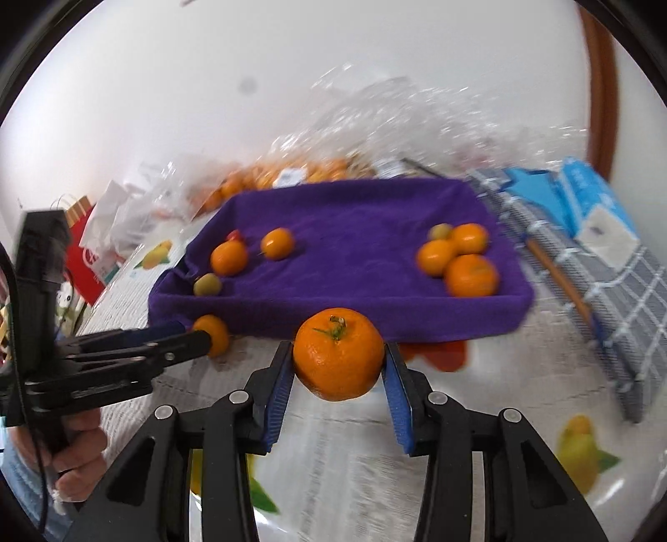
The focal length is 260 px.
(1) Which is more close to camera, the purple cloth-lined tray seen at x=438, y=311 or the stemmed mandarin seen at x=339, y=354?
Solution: The stemmed mandarin
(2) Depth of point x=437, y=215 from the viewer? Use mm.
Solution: 268 mm
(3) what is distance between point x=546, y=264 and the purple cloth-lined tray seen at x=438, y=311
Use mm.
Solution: 133 mm
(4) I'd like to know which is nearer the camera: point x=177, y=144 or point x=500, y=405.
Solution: Point x=500, y=405
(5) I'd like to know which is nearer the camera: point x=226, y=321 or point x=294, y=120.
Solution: Point x=226, y=321
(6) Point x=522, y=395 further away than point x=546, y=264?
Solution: No
